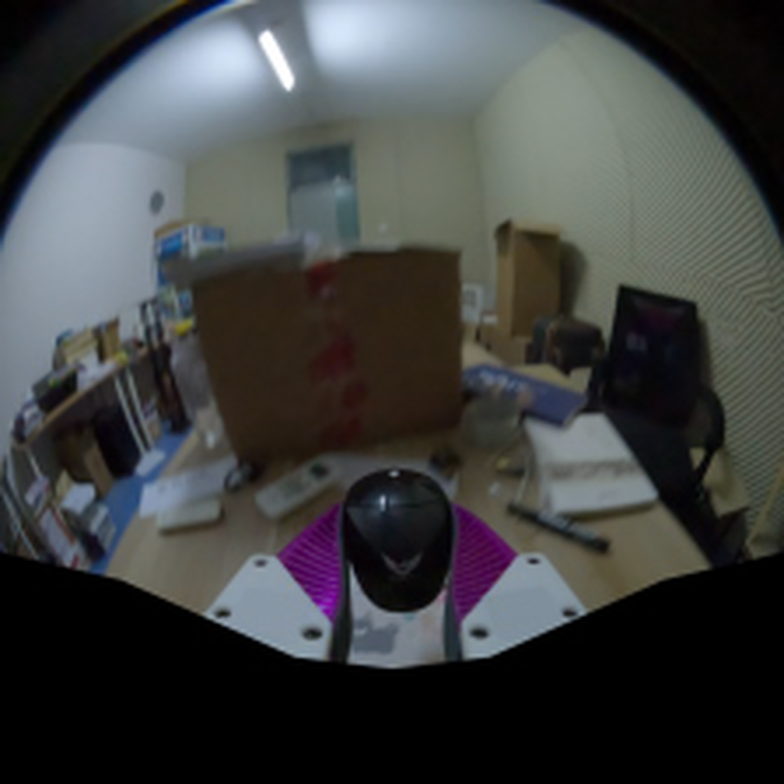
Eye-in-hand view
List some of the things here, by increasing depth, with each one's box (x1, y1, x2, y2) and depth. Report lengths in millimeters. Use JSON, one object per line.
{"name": "black pen", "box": [508, 504, 609, 553], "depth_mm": 292}
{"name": "white remote control", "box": [158, 497, 220, 532], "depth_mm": 358}
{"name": "white book", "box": [525, 413, 658, 514], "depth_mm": 378}
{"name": "white paper sheet", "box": [140, 455, 234, 518], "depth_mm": 395}
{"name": "white remote control", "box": [256, 458, 340, 522], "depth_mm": 416}
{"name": "cardboard box", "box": [192, 248, 462, 462], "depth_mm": 455}
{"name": "clear plastic container", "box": [462, 396, 522, 448], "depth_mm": 474}
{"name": "clear plastic container", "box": [172, 332, 224, 448], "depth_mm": 476}
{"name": "cardboard box", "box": [497, 220, 560, 336], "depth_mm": 1768}
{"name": "cardboard box", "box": [476, 322, 532, 368], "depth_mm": 2033}

